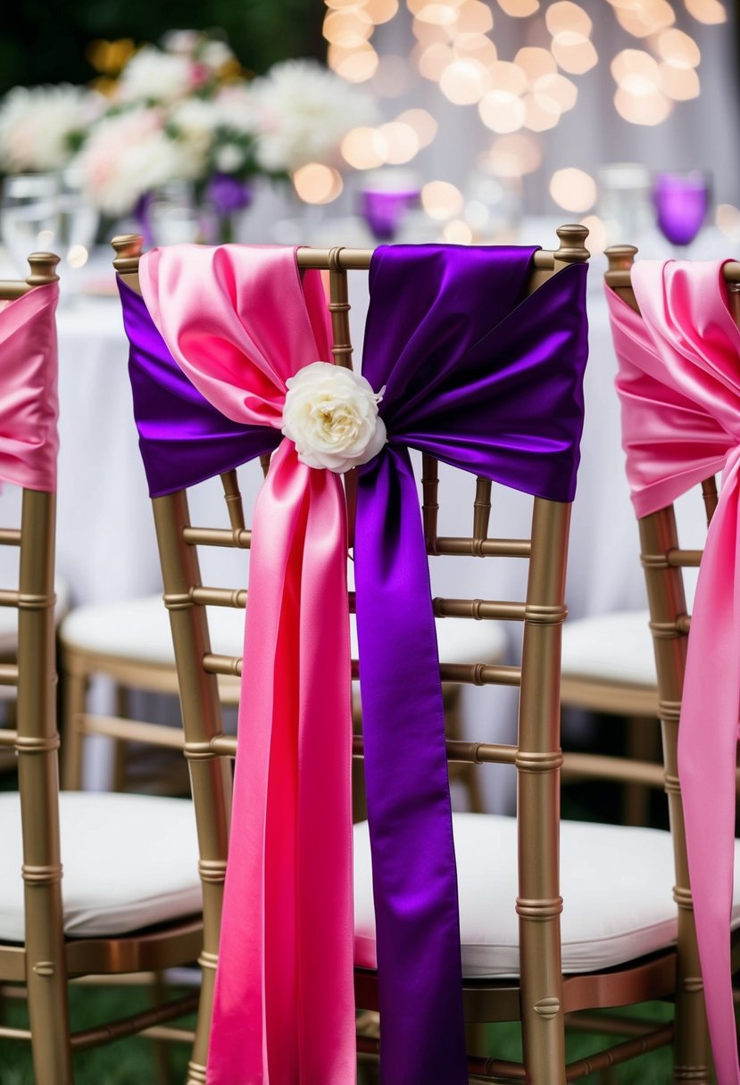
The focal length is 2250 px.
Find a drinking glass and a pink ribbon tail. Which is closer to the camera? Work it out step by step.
Drinking glass: at (76, 219), depth: about 268.2 cm
Pink ribbon tail: at (290, 802), depth: about 180.1 cm
Comparison: 180.1 < 268.2
Closer to the camera: pink ribbon tail
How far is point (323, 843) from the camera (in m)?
1.79
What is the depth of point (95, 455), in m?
2.42
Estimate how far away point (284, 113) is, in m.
2.85
